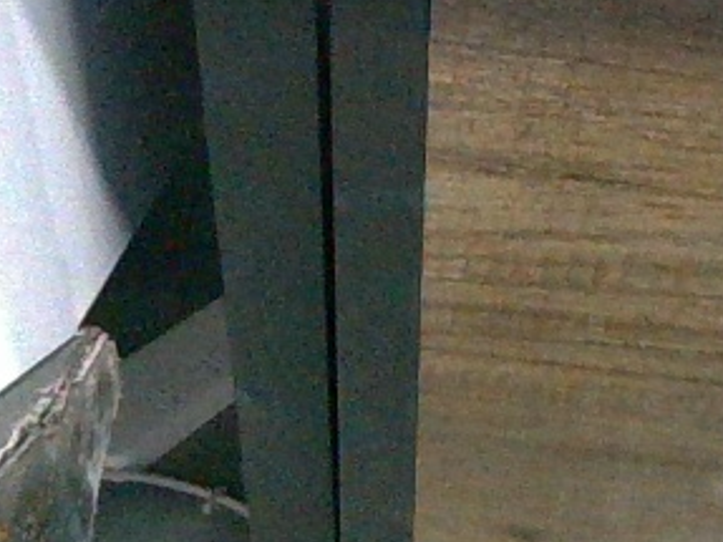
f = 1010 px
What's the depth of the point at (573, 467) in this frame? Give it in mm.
390 millimeters
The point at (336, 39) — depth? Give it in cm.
27.7 centimeters
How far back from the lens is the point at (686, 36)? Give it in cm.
27.2 centimeters
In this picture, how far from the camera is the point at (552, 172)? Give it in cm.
30.6 centimeters
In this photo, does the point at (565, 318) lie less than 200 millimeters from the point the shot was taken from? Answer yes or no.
no
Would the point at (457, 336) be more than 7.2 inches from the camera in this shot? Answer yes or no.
yes
